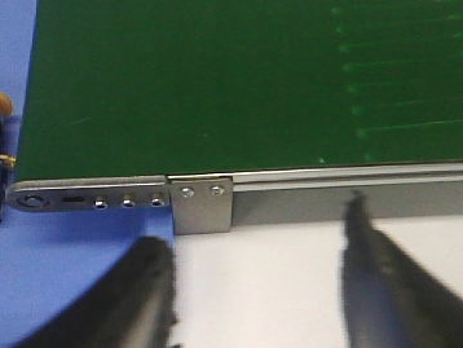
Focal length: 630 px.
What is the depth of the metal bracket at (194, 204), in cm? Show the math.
Actual span ~ 3.2 cm
Edge pixels: (172, 205), (231, 203)
Span in pixels = sqrt((231 - 172)**2 + (205 - 203)**2) = 59 px
Depth = focal length * actual span / span in pixels = 630 * 3.2 / 59 = 34.2 cm
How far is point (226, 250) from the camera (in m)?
0.374
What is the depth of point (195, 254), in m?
0.372
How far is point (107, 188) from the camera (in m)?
0.318
